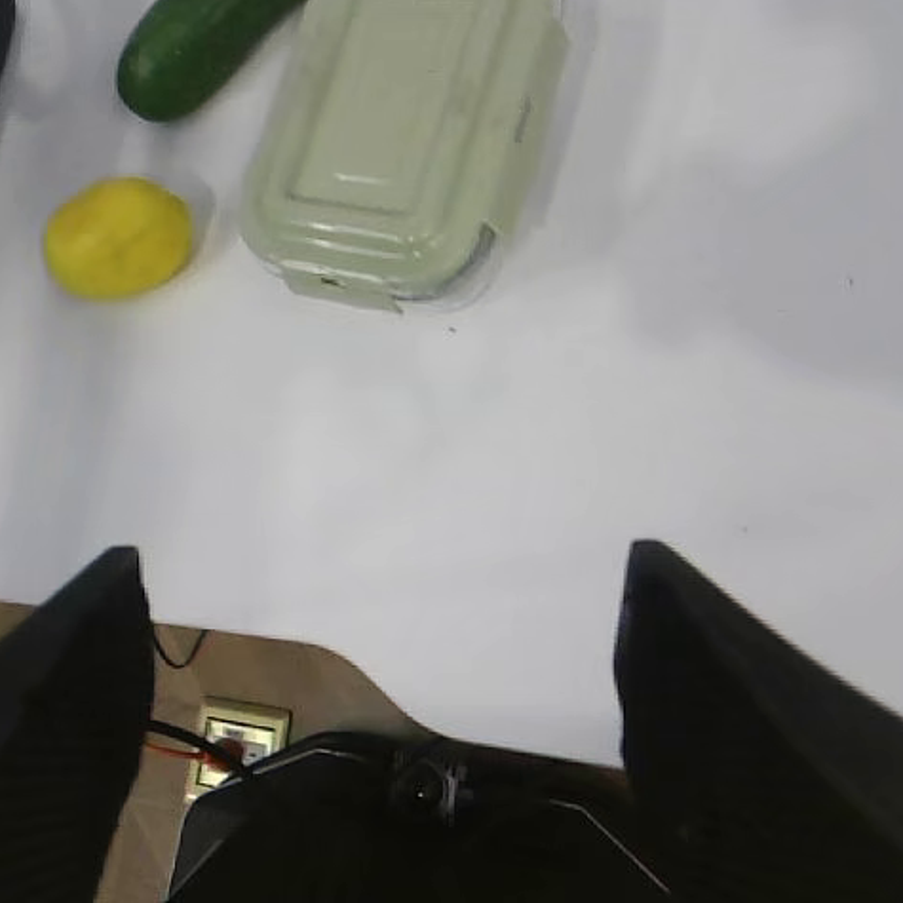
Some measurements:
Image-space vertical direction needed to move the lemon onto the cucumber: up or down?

up

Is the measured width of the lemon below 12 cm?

yep

